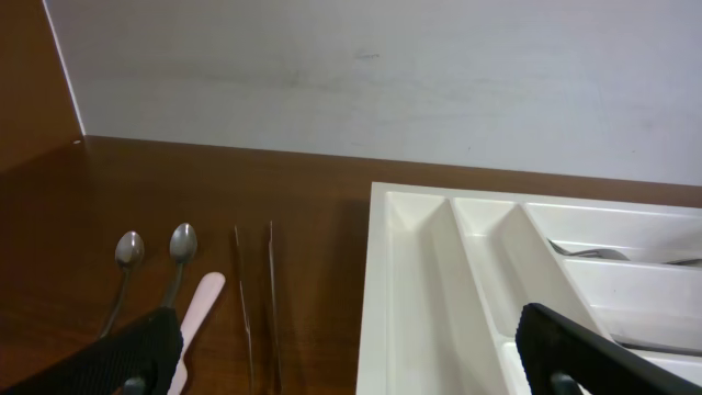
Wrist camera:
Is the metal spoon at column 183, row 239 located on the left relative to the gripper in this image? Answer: yes
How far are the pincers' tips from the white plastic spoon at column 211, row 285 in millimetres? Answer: 277
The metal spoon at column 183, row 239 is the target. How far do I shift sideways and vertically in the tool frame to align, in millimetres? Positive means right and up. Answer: (-177, -130)
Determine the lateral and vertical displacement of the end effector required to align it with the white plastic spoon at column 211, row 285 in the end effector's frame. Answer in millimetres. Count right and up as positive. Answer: (-133, -148)
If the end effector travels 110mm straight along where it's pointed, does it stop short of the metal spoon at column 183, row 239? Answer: yes
